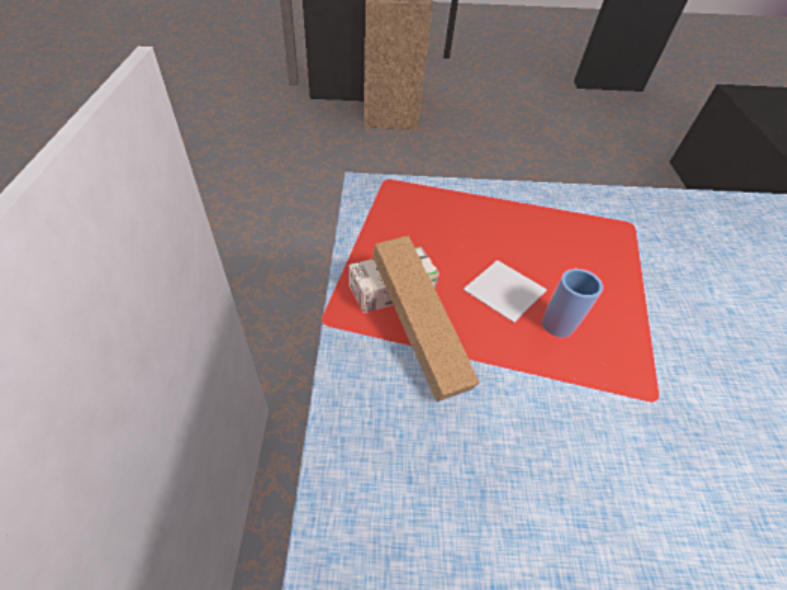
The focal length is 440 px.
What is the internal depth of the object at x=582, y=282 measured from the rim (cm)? 7
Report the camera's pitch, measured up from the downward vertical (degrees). 43
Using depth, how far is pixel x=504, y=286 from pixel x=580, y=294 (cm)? 12
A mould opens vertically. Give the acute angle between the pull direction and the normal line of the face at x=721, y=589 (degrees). 0
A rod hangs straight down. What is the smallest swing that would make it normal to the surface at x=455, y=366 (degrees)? 14
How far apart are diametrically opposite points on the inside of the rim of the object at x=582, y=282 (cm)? 4
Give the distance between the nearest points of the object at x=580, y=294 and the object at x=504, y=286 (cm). 2
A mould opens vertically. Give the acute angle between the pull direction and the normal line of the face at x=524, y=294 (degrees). 0
